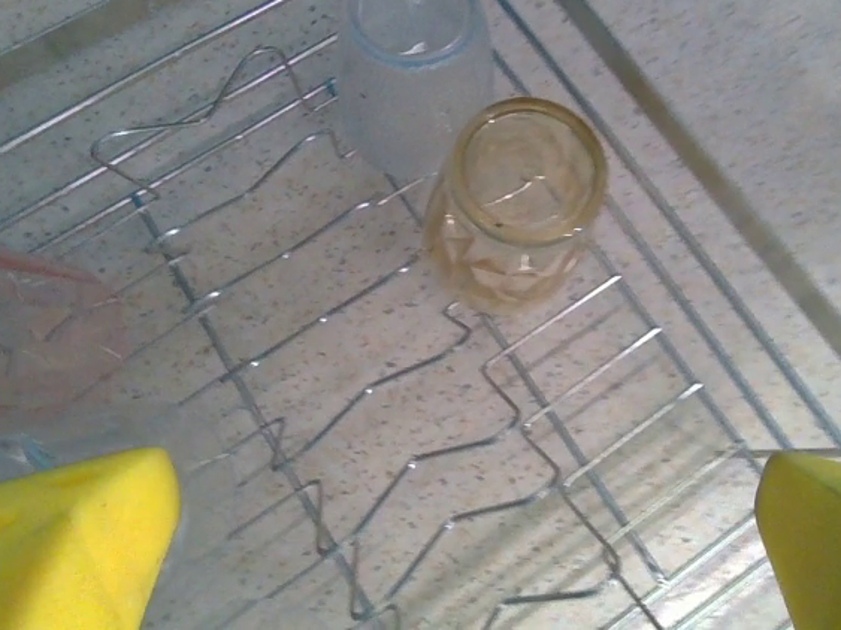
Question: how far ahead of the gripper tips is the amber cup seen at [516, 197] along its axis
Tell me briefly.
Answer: Roughly 12.1 cm.

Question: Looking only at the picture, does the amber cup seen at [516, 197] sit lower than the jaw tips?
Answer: No.

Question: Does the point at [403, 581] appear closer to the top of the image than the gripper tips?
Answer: No.

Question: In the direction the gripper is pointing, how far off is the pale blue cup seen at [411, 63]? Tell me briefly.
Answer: About 14.8 cm, forward only.

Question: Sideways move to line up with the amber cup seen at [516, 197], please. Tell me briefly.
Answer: Estimate: 1.7 cm to the right.

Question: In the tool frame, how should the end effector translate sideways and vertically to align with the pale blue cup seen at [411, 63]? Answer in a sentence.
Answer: It's 2.0 cm to the left and 4.5 cm up in the gripper's frame.

